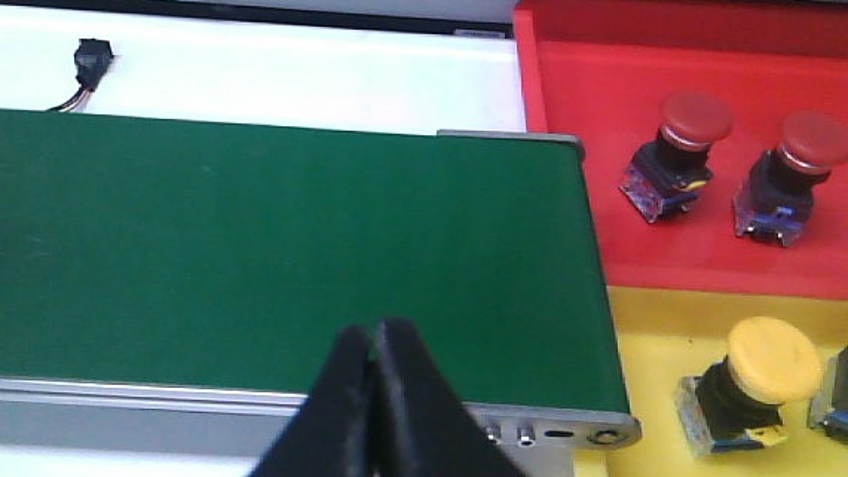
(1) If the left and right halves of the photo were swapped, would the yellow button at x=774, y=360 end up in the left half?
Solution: yes
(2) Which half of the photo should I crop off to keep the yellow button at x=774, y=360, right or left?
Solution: left
